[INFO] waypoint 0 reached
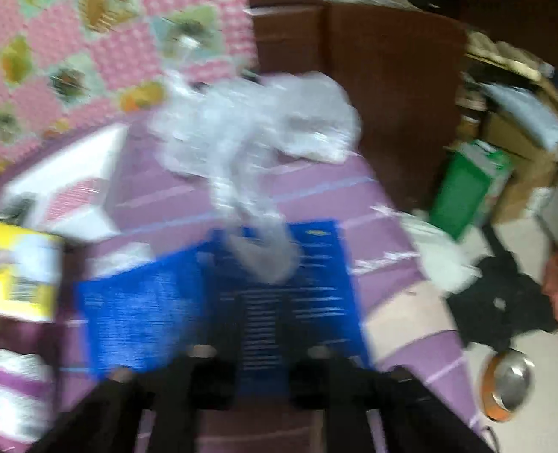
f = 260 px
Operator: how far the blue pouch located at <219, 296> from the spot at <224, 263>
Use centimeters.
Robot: 2.3
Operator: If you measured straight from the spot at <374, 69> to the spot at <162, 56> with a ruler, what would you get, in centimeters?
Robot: 41.5
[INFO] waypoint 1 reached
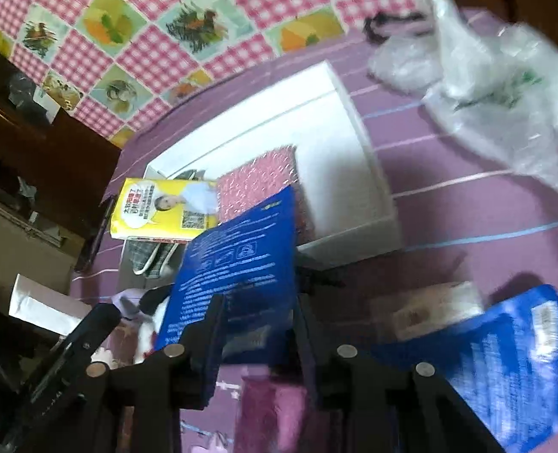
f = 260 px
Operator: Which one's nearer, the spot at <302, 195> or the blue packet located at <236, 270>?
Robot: blue packet located at <236, 270>
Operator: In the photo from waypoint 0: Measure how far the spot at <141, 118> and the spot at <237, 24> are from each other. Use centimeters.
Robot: 23.6
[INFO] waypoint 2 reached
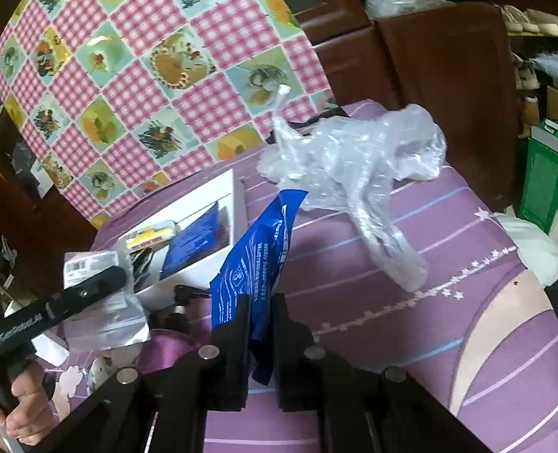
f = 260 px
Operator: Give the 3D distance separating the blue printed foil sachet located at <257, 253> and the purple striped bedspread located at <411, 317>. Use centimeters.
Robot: 12.4
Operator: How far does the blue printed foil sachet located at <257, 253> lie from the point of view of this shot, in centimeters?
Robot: 12.8
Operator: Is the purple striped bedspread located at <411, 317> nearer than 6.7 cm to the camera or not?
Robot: no
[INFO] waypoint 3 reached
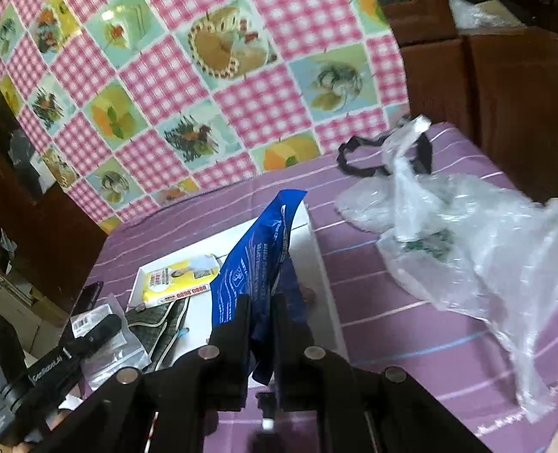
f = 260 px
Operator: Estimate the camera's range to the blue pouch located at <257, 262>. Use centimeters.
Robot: 12.5
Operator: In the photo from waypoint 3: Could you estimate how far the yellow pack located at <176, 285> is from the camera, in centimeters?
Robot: 28.4
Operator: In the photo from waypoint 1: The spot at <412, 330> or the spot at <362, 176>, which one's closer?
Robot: spot at <412, 330>
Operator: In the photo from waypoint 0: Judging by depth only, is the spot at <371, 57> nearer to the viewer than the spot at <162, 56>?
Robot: no
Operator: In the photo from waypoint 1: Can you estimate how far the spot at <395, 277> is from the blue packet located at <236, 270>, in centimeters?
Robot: 9.4
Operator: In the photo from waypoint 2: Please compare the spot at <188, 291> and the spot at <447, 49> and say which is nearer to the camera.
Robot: spot at <188, 291>
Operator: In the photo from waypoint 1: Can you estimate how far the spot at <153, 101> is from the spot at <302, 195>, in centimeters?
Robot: 43.2
